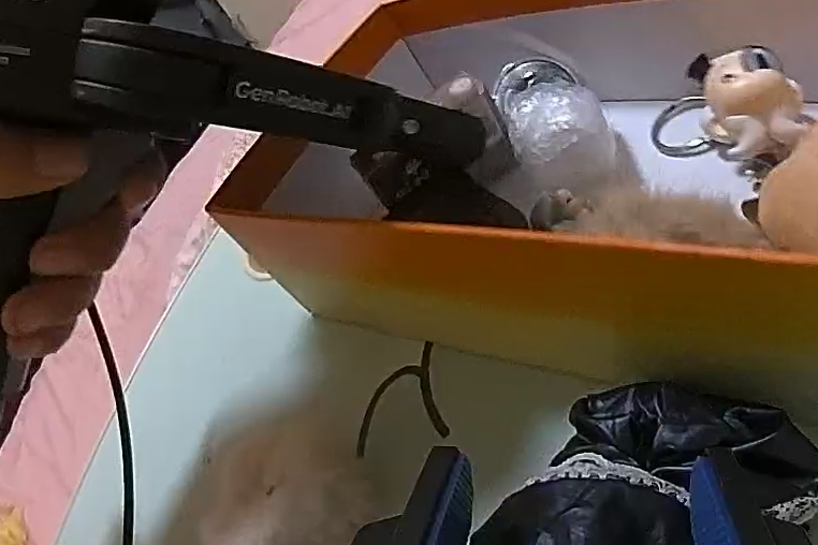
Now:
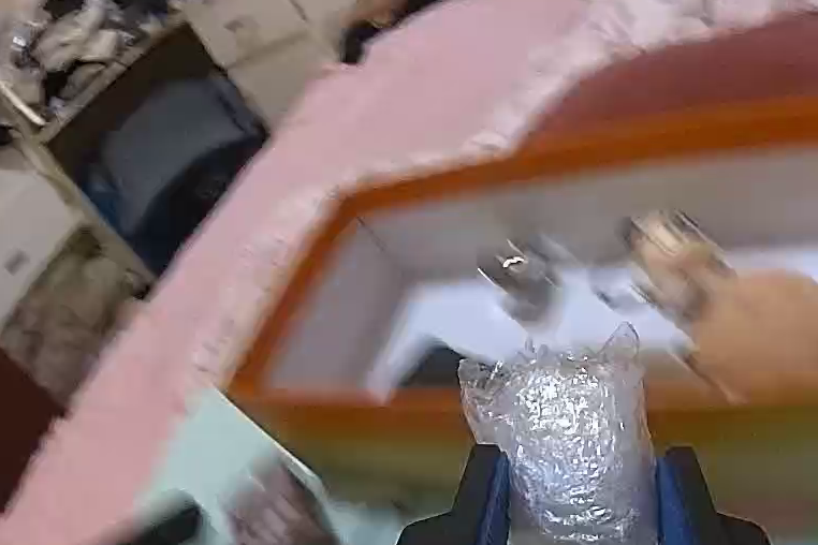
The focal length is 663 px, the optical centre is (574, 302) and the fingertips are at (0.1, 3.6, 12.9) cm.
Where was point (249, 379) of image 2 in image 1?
[246, 205]
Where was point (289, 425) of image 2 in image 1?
[293, 256]
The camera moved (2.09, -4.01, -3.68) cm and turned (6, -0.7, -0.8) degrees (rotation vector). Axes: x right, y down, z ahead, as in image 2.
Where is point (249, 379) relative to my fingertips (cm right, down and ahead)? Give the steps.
In image 1: (246, 205)
Lens distortion: too large to triangulate
Depth by eye ≈ 24.8 cm
Right of the camera ≈ -13.4 cm
Down from the camera ≈ 3.2 cm
Offset = (right, down, depth) - fingertips = (-13.4, 3.2, 24.8) - (0.1, 3.6, 12.9) = (-13.5, -0.4, 11.9) cm
Between the fingers? no
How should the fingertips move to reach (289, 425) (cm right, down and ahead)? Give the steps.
In image 1: (293, 256)
Lens distortion: too large to triangulate
Depth by eye ≈ 23.8 cm
Right of the camera ≈ -11.1 cm
Down from the camera ≈ 4.8 cm
Offset = (right, down, depth) - fingertips = (-11.1, 4.8, 23.8) - (0.1, 3.6, 12.9) = (-11.2, 1.2, 10.9) cm
Between the fingers? no
